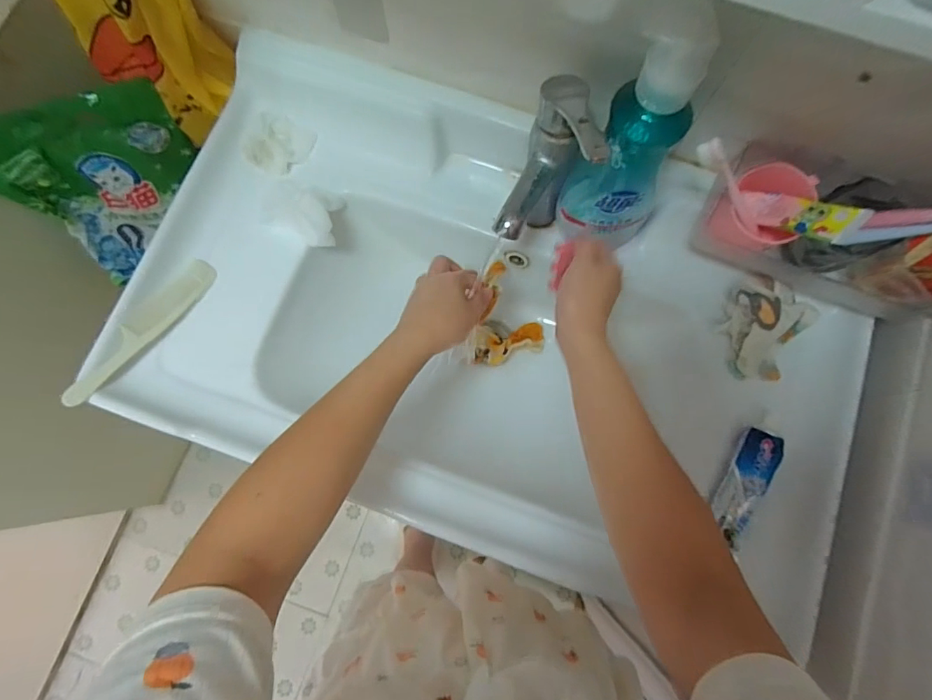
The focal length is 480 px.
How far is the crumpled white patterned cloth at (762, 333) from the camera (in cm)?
54.2
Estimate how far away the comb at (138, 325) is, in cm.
54.2
